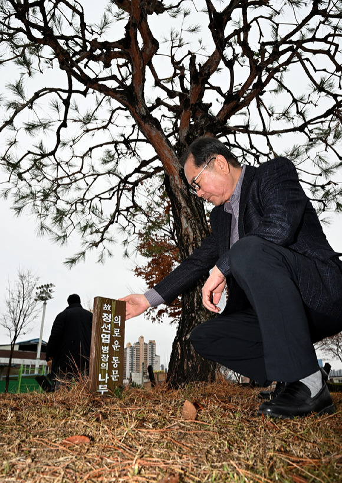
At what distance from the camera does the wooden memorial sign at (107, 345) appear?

Maybe 82.7 inches.

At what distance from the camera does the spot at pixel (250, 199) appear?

Maybe 73.0 inches.

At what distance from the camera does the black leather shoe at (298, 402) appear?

Maybe 58.8 inches.

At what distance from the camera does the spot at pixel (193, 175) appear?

Maybe 78.6 inches.

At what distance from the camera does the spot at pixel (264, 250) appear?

Maybe 62.1 inches.

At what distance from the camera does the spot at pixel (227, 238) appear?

Maybe 80.3 inches.

